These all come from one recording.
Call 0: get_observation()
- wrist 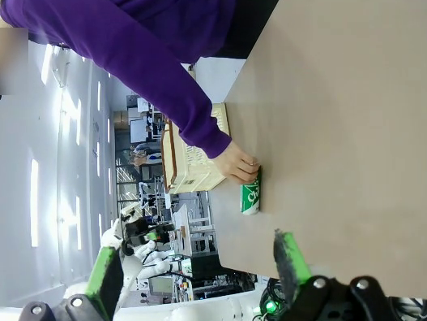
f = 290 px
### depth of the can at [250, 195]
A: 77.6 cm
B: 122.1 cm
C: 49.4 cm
A: 77.6 cm

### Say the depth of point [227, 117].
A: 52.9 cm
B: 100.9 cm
B: 100.9 cm

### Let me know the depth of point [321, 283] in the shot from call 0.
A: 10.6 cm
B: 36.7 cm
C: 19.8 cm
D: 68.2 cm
A: 10.6 cm

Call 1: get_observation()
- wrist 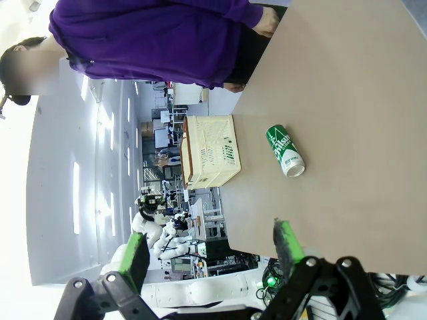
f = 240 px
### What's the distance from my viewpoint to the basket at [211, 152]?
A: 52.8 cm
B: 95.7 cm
B: 95.7 cm

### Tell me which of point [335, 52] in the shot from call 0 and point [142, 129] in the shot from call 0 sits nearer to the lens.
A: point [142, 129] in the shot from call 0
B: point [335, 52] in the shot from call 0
B: point [335, 52] in the shot from call 0

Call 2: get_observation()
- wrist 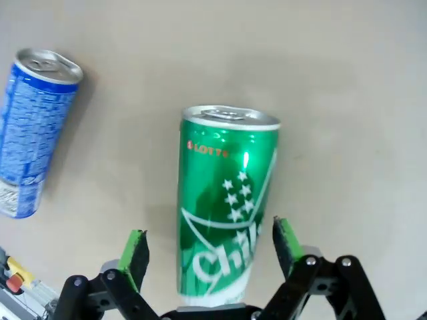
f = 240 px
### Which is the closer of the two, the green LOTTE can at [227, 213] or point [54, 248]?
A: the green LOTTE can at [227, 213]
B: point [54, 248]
A: the green LOTTE can at [227, 213]

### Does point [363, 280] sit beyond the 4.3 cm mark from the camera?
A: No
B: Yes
B: Yes

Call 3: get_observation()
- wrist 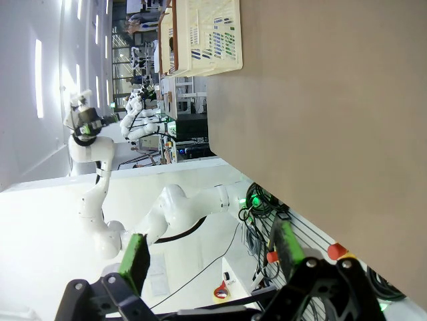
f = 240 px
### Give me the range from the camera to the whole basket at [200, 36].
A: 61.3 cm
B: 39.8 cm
A: 61.3 cm

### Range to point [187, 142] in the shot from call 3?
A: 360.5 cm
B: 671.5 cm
A: 360.5 cm

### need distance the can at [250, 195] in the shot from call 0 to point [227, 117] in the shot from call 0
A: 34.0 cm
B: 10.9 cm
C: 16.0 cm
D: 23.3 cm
A: 34.0 cm

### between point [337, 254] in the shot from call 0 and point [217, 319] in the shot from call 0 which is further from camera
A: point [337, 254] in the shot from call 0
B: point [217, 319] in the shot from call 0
B: point [217, 319] in the shot from call 0

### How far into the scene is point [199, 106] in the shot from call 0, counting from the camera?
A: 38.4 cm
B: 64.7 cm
B: 64.7 cm

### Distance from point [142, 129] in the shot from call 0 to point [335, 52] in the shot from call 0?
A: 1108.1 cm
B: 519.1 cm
B: 519.1 cm

